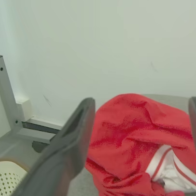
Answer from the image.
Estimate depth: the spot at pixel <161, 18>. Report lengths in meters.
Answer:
approx. 0.632 meters
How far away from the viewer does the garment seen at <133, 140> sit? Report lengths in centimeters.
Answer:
approx. 30.7 centimeters
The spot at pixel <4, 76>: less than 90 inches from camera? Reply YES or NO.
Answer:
YES
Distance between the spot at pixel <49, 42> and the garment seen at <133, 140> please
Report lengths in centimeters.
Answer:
approx. 65.6 centimeters
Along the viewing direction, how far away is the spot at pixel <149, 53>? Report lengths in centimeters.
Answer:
approx. 68.9 centimeters
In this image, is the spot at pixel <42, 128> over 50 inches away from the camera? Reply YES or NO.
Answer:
NO
